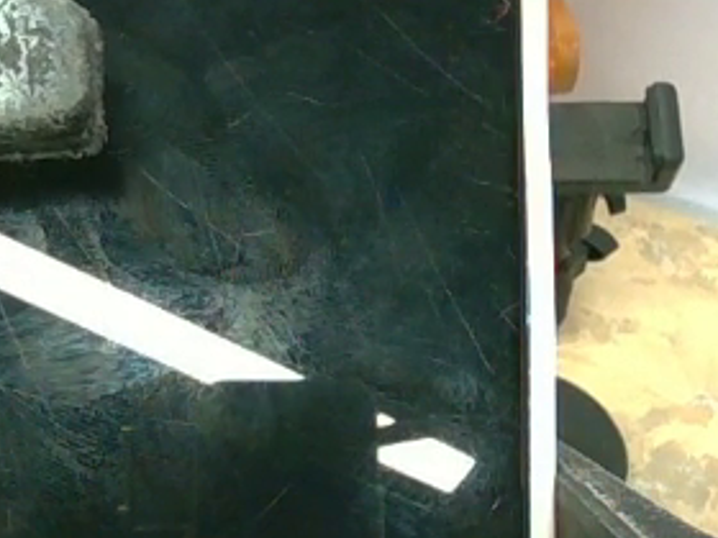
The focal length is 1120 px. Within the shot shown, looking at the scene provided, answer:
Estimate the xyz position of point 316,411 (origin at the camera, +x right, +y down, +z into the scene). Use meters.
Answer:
(-0.005, 0.016, 0.126)

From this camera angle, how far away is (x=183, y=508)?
0.402 ft

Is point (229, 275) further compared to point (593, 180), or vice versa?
point (593, 180)

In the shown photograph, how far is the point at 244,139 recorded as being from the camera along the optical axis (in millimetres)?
131

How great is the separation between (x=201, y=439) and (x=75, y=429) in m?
0.014

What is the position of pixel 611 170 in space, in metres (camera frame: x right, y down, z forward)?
(0.092, -0.036, 0.428)

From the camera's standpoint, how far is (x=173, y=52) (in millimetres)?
133

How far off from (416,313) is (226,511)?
1.22 inches

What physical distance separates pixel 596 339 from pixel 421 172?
1.792ft

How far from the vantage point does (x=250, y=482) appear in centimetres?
12.4

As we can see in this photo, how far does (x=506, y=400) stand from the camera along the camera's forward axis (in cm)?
12.7

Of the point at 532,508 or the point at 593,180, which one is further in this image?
the point at 593,180

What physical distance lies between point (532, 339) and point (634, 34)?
2.008 ft

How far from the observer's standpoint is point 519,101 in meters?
0.134

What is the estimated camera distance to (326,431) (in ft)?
0.411

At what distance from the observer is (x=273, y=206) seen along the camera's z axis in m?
0.130

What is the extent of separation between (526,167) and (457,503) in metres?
0.039

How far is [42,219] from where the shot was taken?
0.126 meters

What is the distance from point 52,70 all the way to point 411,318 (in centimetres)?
4.8

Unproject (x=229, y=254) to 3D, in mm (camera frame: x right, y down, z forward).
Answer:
(-15, -2, 128)
